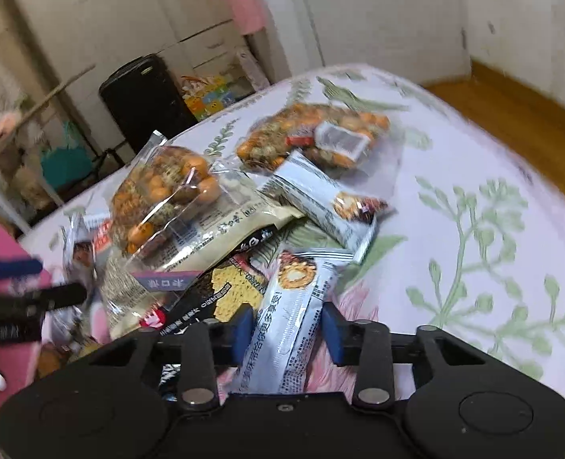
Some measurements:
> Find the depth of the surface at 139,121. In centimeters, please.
134 centimetres.
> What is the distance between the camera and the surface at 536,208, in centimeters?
16 centimetres.
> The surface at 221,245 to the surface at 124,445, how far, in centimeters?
16 centimetres.
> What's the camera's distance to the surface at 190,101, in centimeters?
148 centimetres.
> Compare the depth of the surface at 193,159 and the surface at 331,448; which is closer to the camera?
The surface at 331,448.
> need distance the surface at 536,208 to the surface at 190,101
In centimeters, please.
165 centimetres.
